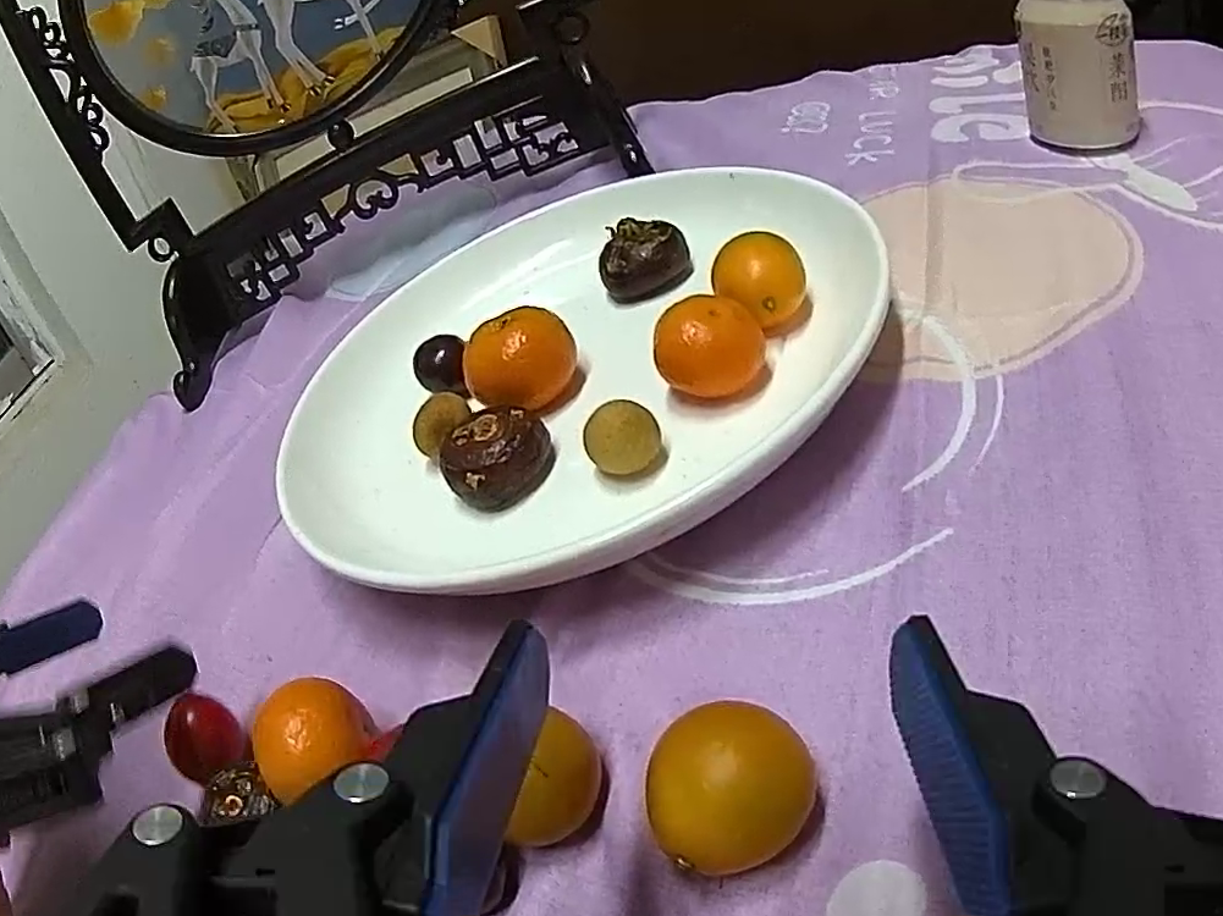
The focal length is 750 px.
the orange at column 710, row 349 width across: 3.8 cm
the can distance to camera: 30.2 cm
